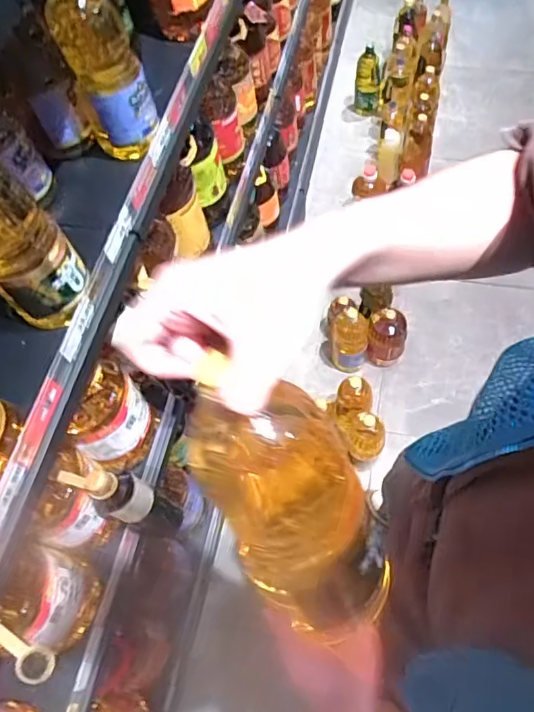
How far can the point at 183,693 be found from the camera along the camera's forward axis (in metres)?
1.28

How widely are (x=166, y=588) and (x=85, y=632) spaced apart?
11.85 inches

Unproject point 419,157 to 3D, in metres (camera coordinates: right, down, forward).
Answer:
(0.556, -0.723, 1.892)

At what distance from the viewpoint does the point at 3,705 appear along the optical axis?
33.53 inches

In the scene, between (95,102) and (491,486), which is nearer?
(491,486)

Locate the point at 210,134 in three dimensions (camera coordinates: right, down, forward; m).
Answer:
(-0.122, -0.498, 1.214)

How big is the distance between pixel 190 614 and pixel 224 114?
116.5 cm

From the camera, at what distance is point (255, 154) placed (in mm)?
1537

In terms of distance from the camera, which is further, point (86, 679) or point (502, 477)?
point (86, 679)

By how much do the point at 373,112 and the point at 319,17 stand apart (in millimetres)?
409

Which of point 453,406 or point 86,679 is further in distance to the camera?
point 453,406

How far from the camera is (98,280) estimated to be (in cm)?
79.6

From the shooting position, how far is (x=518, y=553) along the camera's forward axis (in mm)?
311

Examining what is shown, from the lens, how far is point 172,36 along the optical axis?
1113mm

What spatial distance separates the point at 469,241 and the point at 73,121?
2.551 ft

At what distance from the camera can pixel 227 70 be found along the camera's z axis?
1.31 m

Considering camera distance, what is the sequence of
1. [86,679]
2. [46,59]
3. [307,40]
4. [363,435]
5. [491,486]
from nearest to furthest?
[491,486]
[46,59]
[86,679]
[363,435]
[307,40]

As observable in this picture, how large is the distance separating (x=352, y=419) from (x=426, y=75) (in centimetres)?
140.3

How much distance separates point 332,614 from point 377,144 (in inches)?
79.23

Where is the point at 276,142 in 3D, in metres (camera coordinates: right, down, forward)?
(0.035, -0.685, 1.711)

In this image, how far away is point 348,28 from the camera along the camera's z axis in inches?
95.00

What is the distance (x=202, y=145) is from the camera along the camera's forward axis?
1195mm

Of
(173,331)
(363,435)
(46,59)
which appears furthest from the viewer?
(363,435)
